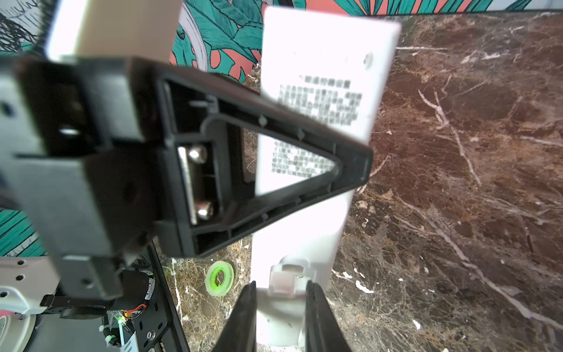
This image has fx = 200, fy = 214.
How far back from the lens is the surface at (266, 262)?

The camera is 10.8 cm from the surface at (266, 262).

So how far is the surface at (146, 195) from the surface at (266, 262)?

6.7 cm

What depth does the camera see the surface at (302, 248) at?

About 10.1 cm from the camera.

The surface at (245, 29) is how far from the camera?

It's about 60.4 cm away.

